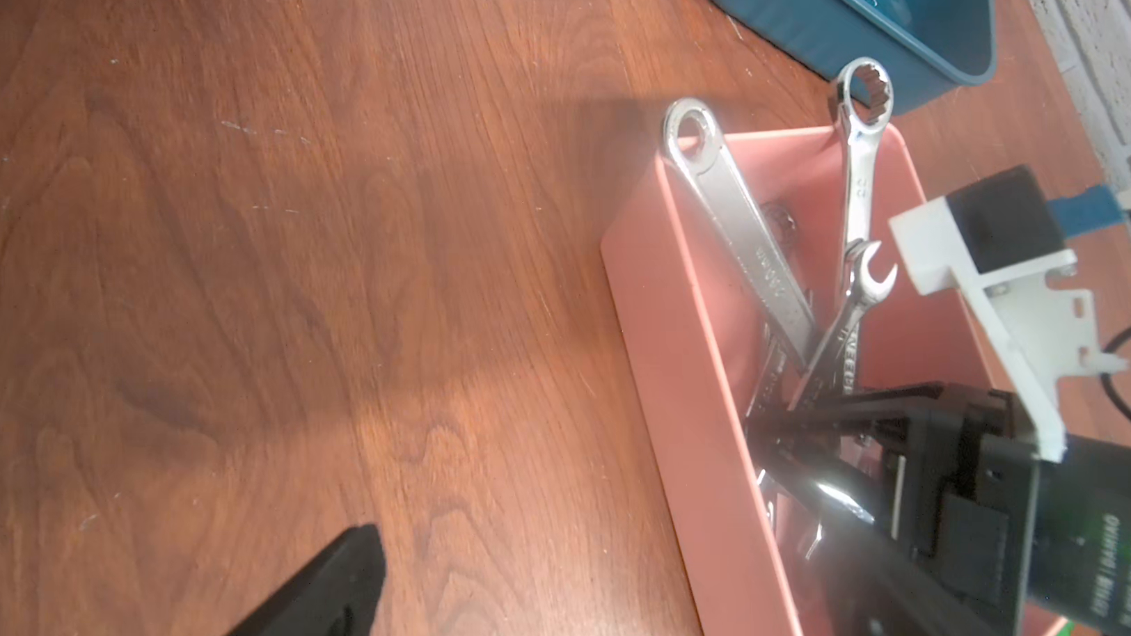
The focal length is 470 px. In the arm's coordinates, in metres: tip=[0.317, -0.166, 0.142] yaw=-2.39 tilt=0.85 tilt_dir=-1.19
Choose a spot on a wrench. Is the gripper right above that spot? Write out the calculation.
Wrench: pixel (710, 174)
Where the gripper would land: (498, 469)
Gap right in the picture ≈ 0.062 m
Gap up in the picture ≈ 0.108 m
Picture right, in the arm's axes = (cos(yaw), sin(yaw)) = (cos(-2.39), sin(-2.39)) = (-0.731, -0.683)
Picture up, in the arm's axes = (-sin(yaw), cos(yaw)) = (0.683, -0.731)
Move = gap right * picture right + gap up * picture up = 0.062 * (-0.731, -0.683) + 0.108 * (0.683, -0.731) = (0.028, -0.121) m
Target = tip + move = (0.317, -0.166) + (0.028, -0.121) = (0.345, -0.287) m
Distance to move = sqrt(0.028^2 + (-0.121)^2) = 0.124 m
Lined up (within 0.02 m)? 0.124 >= 0.02, so no
